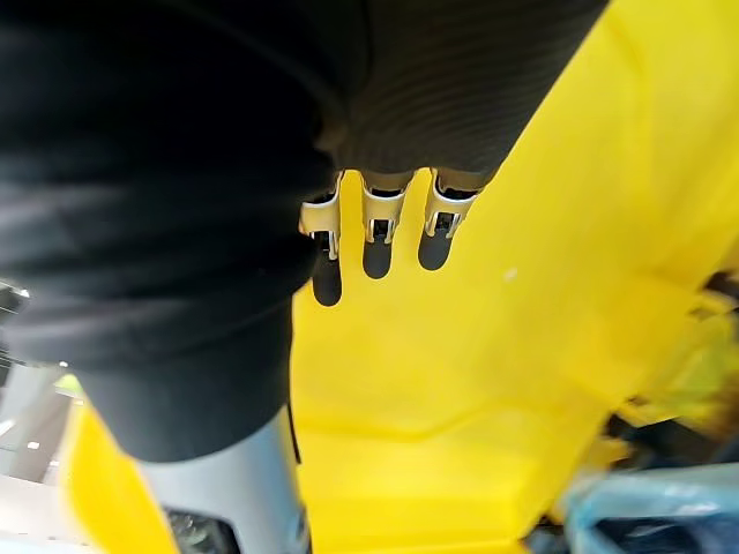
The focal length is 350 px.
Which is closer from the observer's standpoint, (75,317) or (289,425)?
(75,317)

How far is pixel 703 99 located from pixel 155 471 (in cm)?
31.1

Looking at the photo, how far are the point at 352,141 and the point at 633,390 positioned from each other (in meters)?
0.264

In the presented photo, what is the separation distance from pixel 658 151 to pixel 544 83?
0.222 m

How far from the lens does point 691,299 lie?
224mm

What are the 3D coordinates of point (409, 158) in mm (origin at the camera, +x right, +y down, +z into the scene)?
(11, -29, 77)

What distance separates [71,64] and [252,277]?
0.031 m

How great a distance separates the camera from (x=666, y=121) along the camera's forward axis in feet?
0.676

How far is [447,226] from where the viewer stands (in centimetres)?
14.2

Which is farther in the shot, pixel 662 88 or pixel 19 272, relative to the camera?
pixel 662 88

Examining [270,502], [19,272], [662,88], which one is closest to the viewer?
[19,272]

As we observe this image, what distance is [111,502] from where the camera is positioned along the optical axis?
0.162m

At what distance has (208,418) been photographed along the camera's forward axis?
57mm

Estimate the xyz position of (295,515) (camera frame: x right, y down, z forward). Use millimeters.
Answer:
(-13, 46, 73)

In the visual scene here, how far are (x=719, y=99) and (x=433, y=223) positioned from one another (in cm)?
21.1

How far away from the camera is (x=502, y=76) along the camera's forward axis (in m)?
0.056

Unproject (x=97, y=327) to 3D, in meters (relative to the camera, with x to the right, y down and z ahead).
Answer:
(-0.036, 0.005, 0.048)

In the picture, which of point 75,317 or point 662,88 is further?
point 662,88

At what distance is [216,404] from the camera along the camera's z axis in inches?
2.24

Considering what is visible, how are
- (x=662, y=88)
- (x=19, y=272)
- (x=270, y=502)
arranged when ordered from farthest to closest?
(x=662, y=88), (x=270, y=502), (x=19, y=272)

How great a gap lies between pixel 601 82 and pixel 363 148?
0.656 feet

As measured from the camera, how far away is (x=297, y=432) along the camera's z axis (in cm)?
22.1

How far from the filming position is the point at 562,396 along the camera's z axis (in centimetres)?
25.9
